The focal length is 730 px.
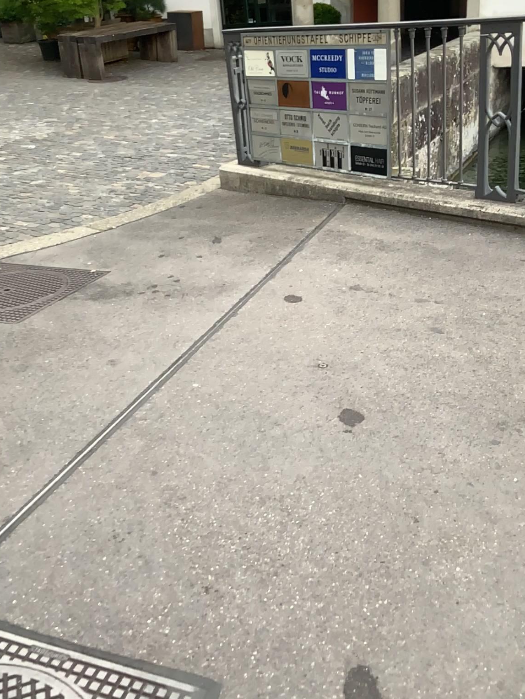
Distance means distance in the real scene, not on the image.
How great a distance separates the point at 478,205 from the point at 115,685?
3563 mm

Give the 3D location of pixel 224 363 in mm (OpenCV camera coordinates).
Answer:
(-153, 56, 2990)

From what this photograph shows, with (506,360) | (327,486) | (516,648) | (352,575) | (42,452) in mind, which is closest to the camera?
(516,648)

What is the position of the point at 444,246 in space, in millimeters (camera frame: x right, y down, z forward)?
(1023, -579, 4070)

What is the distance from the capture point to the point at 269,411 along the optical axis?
2.63 metres

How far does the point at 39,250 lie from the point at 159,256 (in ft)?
3.06

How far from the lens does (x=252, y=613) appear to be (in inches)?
70.4

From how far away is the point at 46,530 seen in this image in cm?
213

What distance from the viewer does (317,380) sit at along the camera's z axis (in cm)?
280

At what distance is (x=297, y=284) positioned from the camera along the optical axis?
371 centimetres

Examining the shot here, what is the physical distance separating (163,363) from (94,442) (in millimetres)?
601

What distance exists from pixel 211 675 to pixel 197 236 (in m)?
3.35

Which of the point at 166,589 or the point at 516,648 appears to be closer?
the point at 516,648

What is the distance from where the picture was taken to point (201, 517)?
2.13 metres

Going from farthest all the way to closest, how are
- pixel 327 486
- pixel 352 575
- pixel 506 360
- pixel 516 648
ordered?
pixel 506 360 > pixel 327 486 > pixel 352 575 > pixel 516 648

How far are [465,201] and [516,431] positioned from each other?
2.41 m

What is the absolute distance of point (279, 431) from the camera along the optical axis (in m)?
2.51

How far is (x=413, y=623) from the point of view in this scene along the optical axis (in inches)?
67.4

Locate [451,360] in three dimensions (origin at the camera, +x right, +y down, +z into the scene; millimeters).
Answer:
(740, 40, 2840)

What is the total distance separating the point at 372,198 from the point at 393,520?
3304 mm

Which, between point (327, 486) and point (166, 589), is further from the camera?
point (327, 486)

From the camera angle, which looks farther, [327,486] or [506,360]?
[506,360]

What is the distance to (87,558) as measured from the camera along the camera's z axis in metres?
2.01
